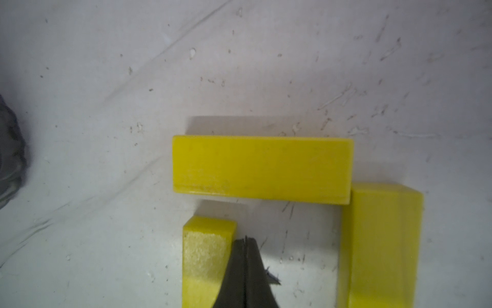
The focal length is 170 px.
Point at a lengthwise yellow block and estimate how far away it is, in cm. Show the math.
Position in the image: (277, 168)
Edge pixels: (172, 162), (351, 171)
Size in pixels = sqrt((351 - 172)^2 + (171 - 162)^2) = 179 px
Physical size: about 8.8 cm
Depth = focal length * physical size / size in pixels = 170 * 8.8 / 179 = 8.4 cm
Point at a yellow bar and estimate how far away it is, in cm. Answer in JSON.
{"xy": [207, 233], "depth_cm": 9.4}
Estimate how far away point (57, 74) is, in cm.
11.6
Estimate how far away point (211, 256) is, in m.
0.10
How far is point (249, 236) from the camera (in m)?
0.11
